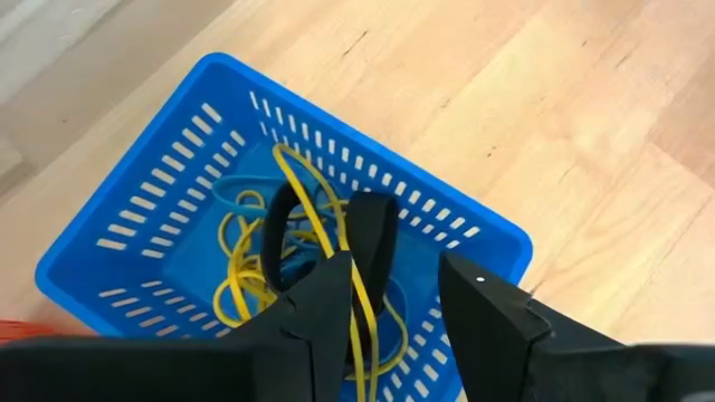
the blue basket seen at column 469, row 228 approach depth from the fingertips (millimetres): 41
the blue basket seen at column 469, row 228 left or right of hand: right
